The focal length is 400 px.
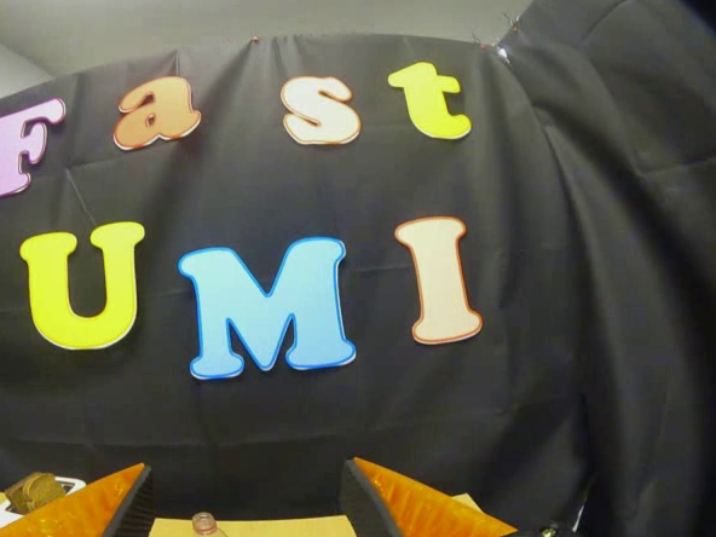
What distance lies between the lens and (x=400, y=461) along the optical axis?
0.764 meters

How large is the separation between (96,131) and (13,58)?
1598 millimetres

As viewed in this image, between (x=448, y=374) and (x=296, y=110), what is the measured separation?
0.777 metres

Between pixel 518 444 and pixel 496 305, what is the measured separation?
379 millimetres

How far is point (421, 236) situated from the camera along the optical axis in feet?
2.865

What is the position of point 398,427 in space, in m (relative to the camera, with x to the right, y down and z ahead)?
(0.106, 0.380, 0.778)

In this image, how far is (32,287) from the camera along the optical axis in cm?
64.8

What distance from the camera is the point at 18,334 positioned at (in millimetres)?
617

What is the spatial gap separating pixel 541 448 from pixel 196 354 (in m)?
0.864

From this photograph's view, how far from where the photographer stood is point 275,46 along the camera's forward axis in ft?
3.069

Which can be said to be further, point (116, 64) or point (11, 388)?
point (116, 64)

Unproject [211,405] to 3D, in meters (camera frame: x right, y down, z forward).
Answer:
(-0.294, 0.325, 0.719)

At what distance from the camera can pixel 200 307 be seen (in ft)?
2.468

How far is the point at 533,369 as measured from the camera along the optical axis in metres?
0.835

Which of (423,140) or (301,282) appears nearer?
(301,282)

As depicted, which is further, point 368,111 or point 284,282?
point 368,111

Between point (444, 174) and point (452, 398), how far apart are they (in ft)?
1.916

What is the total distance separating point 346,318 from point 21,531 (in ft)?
2.495

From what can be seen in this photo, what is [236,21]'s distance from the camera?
66.61 inches

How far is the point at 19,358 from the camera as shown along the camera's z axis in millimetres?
610

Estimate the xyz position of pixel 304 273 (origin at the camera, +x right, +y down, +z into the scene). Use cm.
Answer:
(-11.2, 1.3, 81.1)
